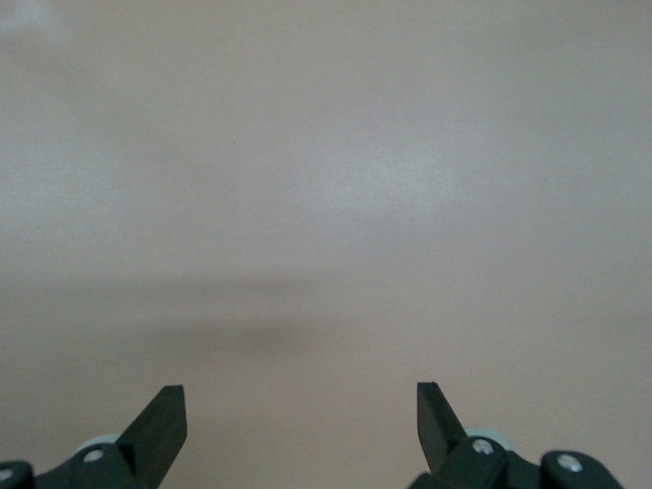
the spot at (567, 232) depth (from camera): 24.4 inches.
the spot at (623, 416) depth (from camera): 25.2 inches.
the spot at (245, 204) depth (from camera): 24.1 inches.
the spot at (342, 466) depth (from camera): 25.3 inches.
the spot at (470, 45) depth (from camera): 23.6 inches.
